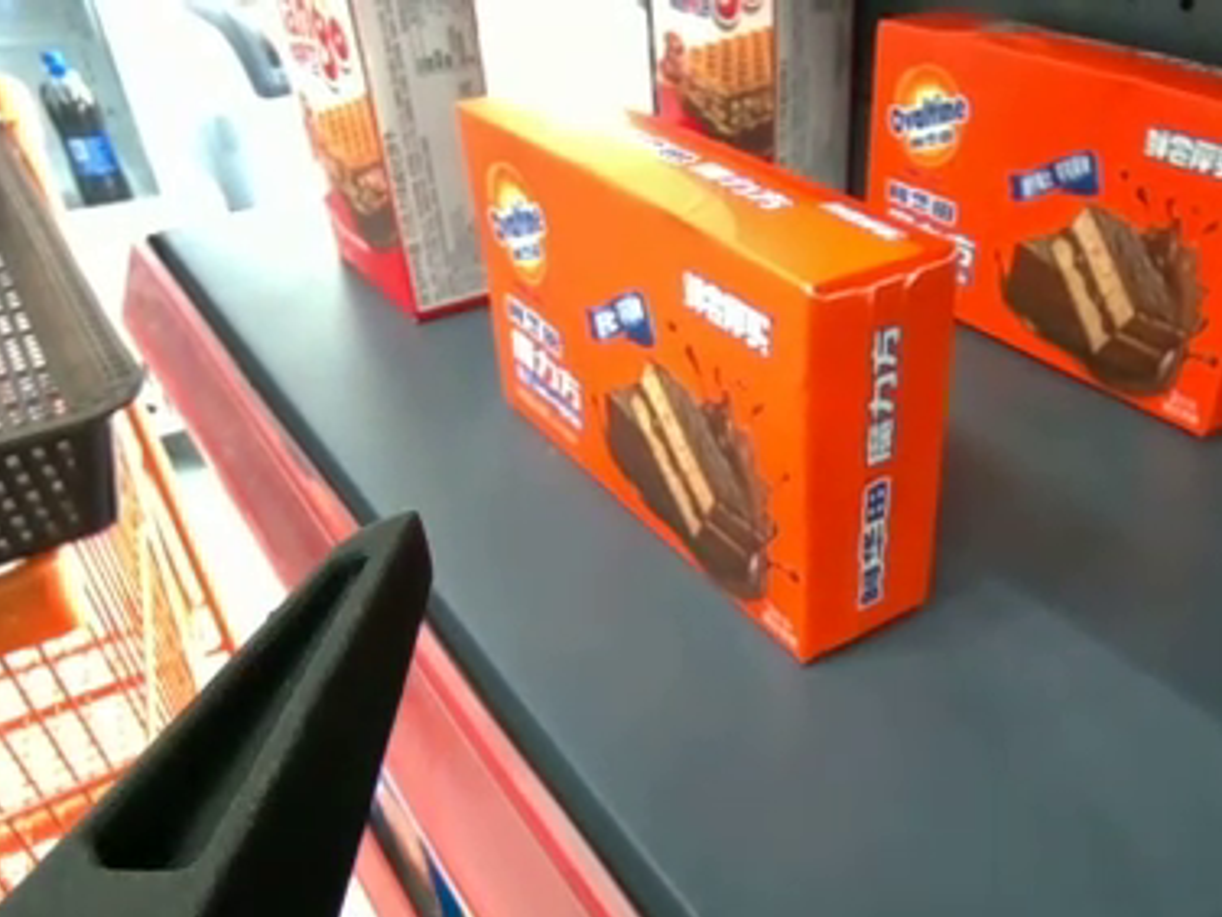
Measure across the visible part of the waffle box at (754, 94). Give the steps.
True span ≈ 9.2 cm
Endpoints: (658, 94), (849, 94)
Apparent span = 849 - 658 = 191 px
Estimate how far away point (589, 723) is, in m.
0.256
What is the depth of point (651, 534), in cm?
31.0
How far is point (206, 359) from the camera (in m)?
0.391
